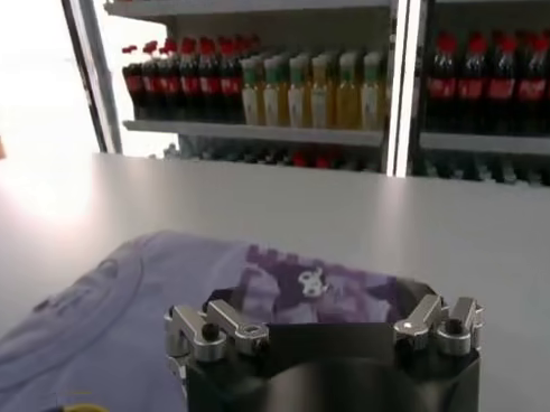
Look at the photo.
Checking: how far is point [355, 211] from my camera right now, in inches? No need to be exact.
17

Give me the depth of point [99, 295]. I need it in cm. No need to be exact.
33

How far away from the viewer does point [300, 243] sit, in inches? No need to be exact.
15

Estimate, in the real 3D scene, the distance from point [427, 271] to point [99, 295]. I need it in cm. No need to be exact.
29

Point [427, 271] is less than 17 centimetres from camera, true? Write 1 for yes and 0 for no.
0

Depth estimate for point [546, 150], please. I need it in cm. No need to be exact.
88

